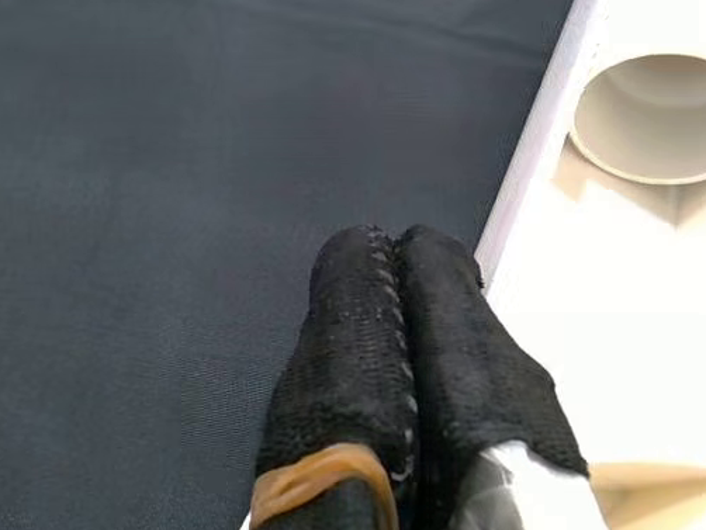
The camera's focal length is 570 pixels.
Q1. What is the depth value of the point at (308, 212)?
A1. approx. 33.0 cm

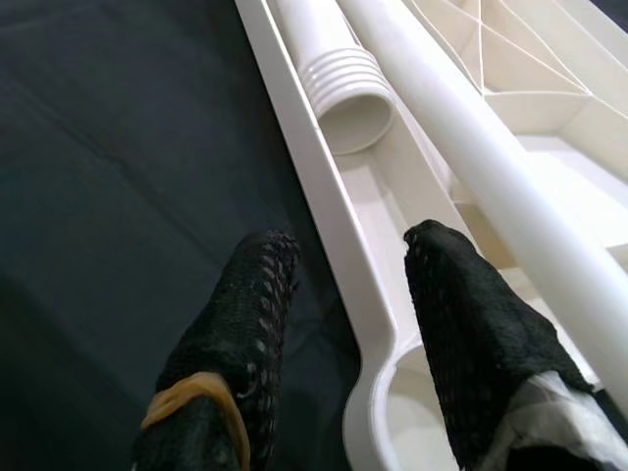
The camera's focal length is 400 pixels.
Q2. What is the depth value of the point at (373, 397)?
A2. approx. 12.1 cm

